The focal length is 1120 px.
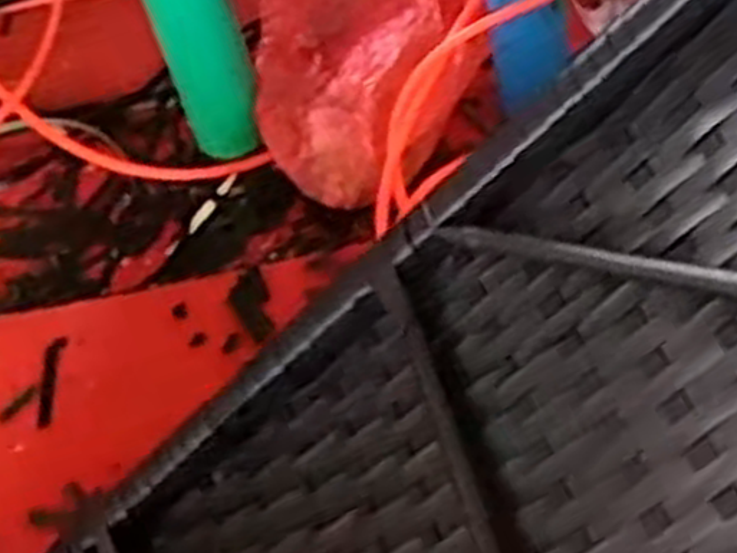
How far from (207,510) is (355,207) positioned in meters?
0.362

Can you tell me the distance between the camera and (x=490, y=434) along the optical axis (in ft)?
1.419

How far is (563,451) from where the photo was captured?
405mm

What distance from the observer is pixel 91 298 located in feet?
2.787

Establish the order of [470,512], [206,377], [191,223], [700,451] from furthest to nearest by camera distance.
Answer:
[191,223] → [206,377] → [470,512] → [700,451]

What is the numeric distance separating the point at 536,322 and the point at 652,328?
5.3 centimetres

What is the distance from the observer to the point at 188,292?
83.8cm

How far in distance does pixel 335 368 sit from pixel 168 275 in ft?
1.250

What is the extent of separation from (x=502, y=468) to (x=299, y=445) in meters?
0.114

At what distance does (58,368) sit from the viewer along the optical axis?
32.06 inches

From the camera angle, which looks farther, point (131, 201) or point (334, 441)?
point (131, 201)

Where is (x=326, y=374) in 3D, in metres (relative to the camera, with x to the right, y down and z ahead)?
(-0.018, 0.042, 0.502)

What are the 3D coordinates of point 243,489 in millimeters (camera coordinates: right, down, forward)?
(-56, 95, 524)

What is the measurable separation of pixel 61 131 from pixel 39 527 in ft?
1.121

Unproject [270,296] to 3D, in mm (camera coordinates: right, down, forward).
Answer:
(-70, 14, 823)

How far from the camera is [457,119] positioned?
0.871 metres

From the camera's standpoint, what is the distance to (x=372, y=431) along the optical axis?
1.562 feet

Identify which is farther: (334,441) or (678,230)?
(334,441)

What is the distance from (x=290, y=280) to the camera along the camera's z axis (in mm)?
828

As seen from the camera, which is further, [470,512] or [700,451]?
[470,512]

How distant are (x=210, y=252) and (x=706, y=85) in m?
0.528

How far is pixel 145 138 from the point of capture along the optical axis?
3.214ft

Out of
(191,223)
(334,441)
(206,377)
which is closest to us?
(334,441)
